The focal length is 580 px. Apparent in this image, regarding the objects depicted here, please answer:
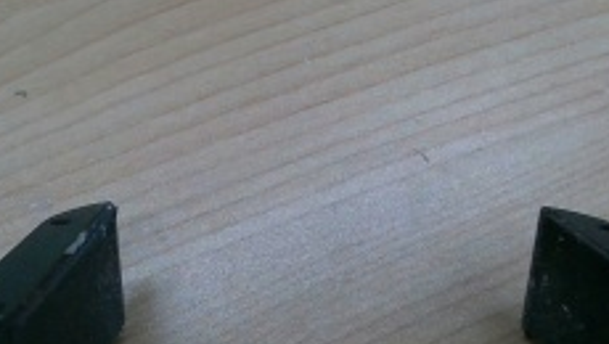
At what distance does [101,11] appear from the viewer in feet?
0.462

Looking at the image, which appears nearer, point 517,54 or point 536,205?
point 536,205

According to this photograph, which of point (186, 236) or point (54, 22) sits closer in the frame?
point (186, 236)

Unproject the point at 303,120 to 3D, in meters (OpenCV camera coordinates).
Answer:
(-0.001, -0.011, 0.127)

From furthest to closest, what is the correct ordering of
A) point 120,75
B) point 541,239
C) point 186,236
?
point 120,75 → point 186,236 → point 541,239

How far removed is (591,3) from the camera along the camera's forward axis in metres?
0.151

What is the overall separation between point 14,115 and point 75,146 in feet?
0.056

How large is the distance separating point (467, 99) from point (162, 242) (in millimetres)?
74

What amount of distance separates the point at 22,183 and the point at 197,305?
45mm

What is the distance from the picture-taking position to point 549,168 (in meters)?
0.124

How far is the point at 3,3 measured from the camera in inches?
5.52

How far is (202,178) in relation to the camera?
0.384 ft

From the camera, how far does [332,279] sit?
10.7cm

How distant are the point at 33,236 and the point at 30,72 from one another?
0.068 meters

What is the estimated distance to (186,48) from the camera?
0.445ft

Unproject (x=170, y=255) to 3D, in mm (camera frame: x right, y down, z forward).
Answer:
(-26, 16, 108)

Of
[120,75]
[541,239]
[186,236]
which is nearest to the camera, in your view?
[541,239]

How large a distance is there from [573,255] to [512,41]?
0.249 ft

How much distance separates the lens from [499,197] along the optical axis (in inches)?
4.70

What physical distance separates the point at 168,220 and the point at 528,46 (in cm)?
9.5

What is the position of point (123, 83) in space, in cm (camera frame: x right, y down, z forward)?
(-4.1, -2.0, 12.9)

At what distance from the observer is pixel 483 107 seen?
13.1 cm

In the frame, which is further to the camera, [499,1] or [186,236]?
[499,1]
